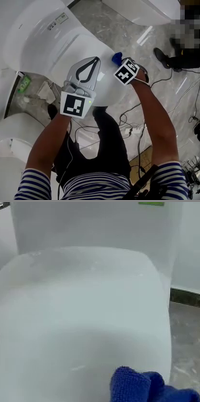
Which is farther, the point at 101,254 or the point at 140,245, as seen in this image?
the point at 140,245

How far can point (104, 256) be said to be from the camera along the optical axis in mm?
262

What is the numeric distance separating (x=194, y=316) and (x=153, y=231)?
0.613 meters

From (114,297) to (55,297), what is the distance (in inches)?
3.54

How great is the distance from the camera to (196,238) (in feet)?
1.815

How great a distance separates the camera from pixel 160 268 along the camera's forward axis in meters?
0.327

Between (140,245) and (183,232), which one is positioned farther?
(183,232)

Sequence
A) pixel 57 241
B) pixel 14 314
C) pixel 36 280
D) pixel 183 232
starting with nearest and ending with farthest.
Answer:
pixel 14 314
pixel 36 280
pixel 57 241
pixel 183 232

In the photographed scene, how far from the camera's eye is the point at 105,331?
180 millimetres

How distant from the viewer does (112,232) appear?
0.335 metres

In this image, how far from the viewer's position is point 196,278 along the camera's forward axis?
2.161 ft

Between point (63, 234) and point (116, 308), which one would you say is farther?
point (63, 234)

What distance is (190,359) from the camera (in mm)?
540

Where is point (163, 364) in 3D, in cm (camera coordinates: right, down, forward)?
(6.6, 6.2, 13.4)

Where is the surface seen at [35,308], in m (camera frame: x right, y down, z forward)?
(-0.097, 0.005, 0.226)

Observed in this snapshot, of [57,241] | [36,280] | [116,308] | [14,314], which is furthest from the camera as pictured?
[57,241]

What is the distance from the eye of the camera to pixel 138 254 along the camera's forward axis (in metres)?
0.258

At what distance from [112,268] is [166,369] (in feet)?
0.564

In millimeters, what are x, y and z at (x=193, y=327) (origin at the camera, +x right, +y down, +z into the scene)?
(483, 103, 663)

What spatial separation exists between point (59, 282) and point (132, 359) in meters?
0.169

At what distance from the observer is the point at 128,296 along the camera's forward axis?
203 mm

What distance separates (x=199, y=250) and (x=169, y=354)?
2.072 feet

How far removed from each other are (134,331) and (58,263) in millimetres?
184
